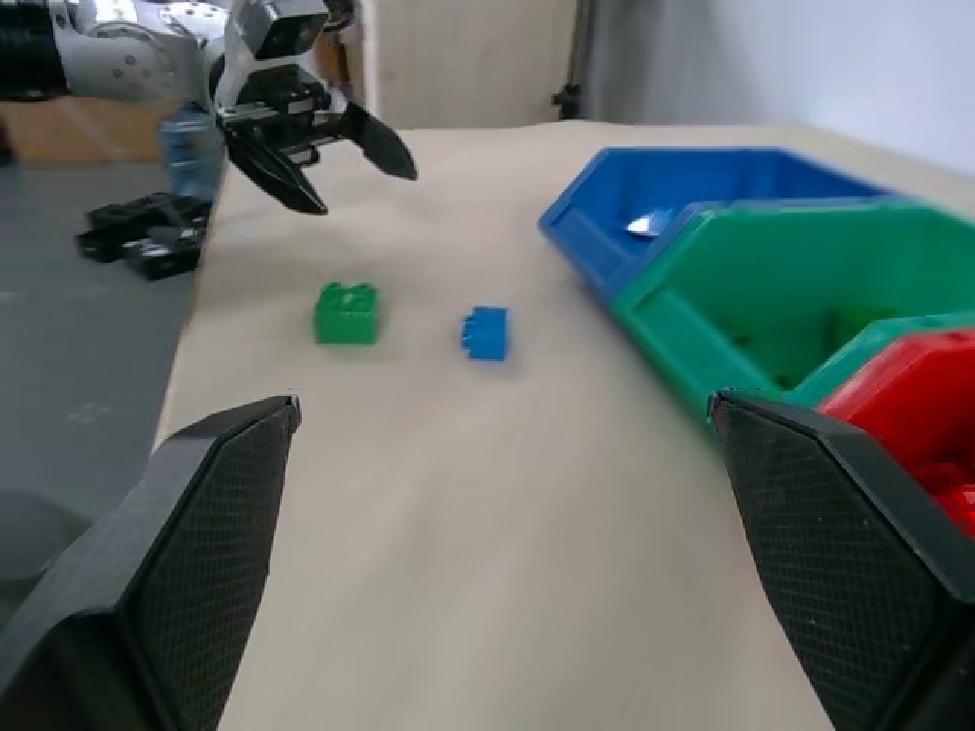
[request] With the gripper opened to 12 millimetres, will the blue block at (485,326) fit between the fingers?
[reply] no
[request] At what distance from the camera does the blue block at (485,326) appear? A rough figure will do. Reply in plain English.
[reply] The camera is 310 millimetres from the blue block at (485,326).
